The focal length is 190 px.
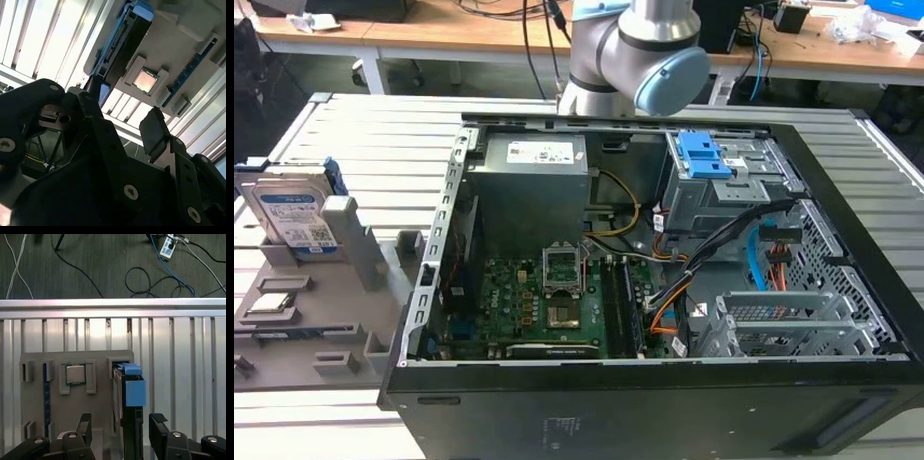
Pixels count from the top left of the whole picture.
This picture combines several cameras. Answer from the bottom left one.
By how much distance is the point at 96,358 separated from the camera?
1.116 ft

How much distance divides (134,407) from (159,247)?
126.6 centimetres

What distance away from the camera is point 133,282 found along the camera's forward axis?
1.21 metres

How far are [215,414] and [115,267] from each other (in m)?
1.08

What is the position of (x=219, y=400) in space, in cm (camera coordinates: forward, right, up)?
(35.6, 20.2, -10.1)

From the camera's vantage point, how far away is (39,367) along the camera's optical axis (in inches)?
13.21

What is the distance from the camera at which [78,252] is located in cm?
119.9

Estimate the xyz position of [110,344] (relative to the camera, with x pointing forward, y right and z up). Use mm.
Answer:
(353, -4, 5)

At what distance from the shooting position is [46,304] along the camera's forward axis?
13.69 inches

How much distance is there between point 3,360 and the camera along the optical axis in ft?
1.13

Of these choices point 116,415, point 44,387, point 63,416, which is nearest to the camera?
point 116,415

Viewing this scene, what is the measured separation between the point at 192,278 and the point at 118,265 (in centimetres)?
48.9

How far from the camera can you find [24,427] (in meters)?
0.31

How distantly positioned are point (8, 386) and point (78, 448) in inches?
11.91

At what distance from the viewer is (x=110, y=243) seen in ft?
3.96

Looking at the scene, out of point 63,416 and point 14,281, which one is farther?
point 14,281

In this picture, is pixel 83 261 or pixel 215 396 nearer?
pixel 215 396
